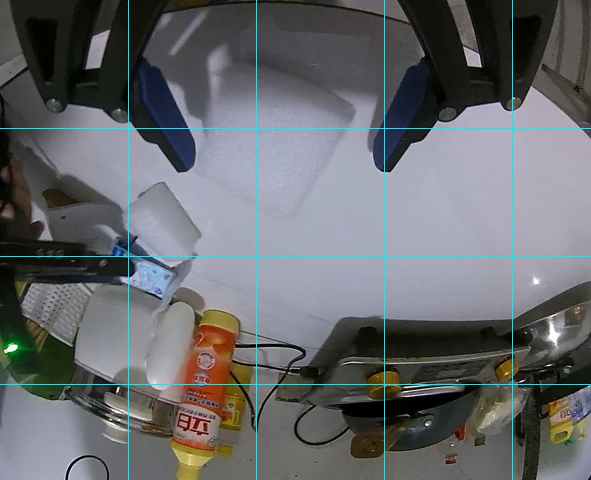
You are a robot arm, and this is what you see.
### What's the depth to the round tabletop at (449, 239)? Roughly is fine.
I'd say 18 centimetres.

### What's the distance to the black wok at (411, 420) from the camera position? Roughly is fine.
About 30 centimetres.

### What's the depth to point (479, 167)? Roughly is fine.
13 centimetres or so.

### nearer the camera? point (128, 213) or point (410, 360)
Going with point (128, 213).

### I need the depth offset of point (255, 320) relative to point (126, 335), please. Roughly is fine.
9 centimetres farther.

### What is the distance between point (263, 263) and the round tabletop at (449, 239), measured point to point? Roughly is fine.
About 16 centimetres.

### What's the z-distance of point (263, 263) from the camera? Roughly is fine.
Point (263, 263) sits about 23 centimetres away.

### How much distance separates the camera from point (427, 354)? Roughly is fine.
I'd say 25 centimetres.

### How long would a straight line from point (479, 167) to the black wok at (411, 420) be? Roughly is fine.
38 centimetres

